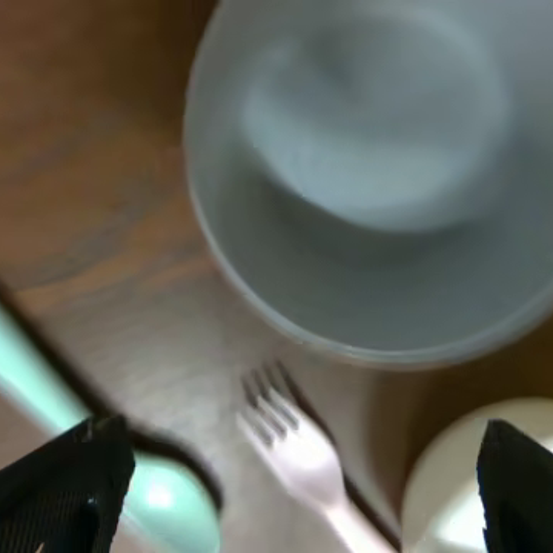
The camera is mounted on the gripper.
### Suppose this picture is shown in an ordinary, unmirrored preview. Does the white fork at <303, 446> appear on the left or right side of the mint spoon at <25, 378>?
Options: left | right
right

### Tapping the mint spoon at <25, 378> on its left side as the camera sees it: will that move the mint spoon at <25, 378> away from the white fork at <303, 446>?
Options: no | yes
no

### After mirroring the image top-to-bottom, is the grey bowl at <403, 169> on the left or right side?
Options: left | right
right

